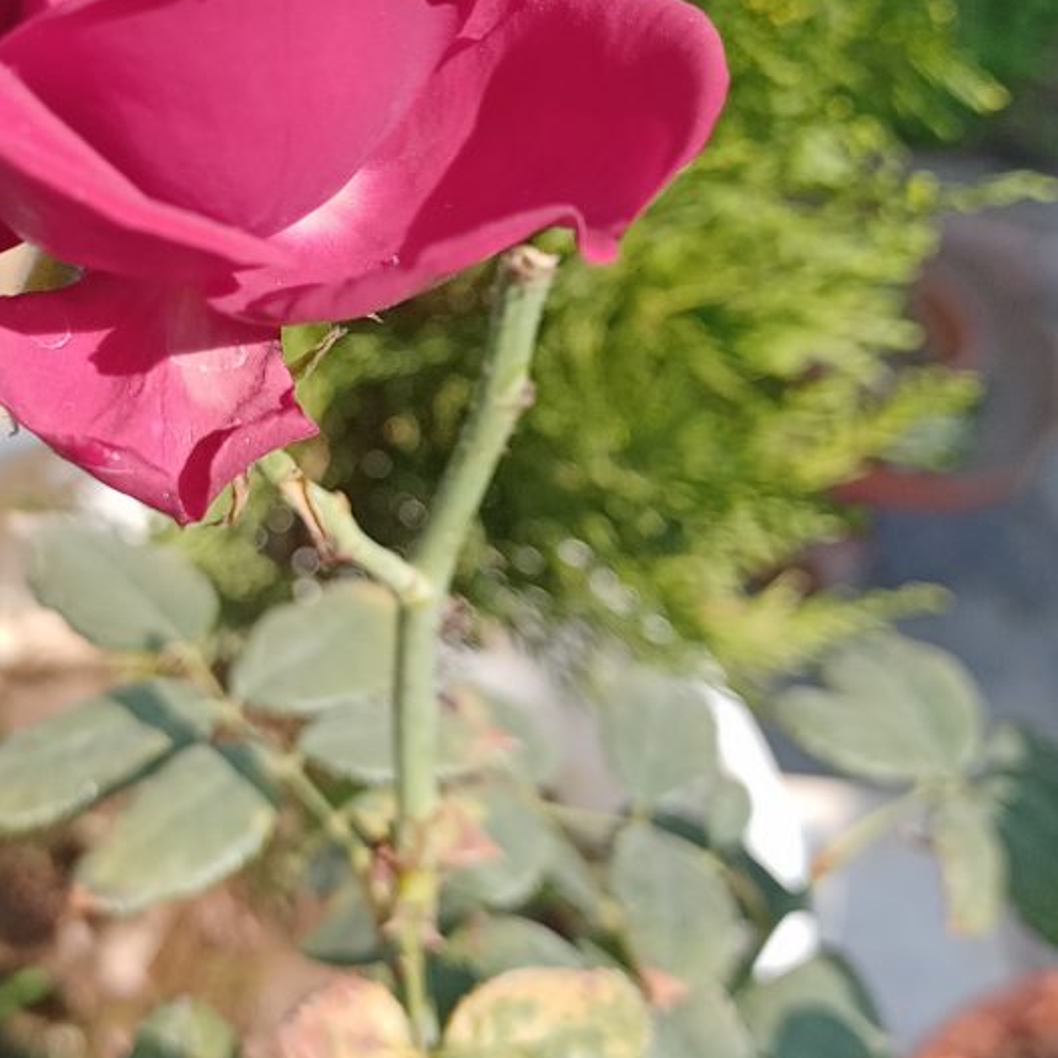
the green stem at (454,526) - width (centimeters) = 0.5
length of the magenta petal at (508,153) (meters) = 0.050
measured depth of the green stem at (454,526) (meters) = 0.276
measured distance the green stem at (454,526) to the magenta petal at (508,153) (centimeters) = 7.2
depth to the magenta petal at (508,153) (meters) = 0.214
